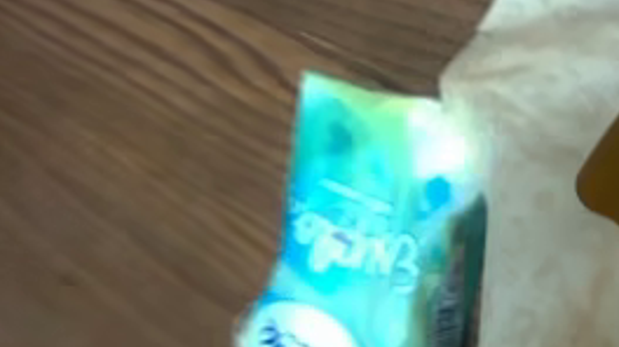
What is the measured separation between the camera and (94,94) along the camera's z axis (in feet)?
0.870

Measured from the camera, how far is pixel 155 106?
24.9cm

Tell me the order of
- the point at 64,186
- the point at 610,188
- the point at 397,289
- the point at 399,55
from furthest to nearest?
the point at 64,186
the point at 399,55
the point at 397,289
the point at 610,188

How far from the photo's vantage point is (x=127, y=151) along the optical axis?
255 millimetres

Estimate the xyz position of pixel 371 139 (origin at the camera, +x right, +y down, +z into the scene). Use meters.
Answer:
(0.014, -0.007, 0.166)

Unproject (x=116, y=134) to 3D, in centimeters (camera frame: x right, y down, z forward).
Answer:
(-6.1, -1.2, 25.9)

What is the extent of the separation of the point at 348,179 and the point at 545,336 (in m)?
0.059

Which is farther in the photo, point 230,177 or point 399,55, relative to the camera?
point 230,177

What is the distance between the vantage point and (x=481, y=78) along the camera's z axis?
5.75 inches

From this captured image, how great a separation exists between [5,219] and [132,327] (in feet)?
0.238

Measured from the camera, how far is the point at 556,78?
0.135 metres

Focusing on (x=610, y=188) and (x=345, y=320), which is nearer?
(x=610, y=188)

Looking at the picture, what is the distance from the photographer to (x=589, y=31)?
0.468 ft

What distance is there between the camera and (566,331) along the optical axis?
4.82 inches

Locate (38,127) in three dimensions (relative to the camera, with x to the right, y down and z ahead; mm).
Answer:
(-92, -15, 281)

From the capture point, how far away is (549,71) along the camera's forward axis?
137 millimetres

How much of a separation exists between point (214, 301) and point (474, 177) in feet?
0.346

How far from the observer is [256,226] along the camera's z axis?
0.224 metres

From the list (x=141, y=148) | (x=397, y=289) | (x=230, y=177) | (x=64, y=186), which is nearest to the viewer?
(x=397, y=289)

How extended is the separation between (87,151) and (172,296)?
0.060 m

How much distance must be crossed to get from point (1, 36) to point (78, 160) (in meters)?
0.062

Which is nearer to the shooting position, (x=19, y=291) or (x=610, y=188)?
(x=610, y=188)

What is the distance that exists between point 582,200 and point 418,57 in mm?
85
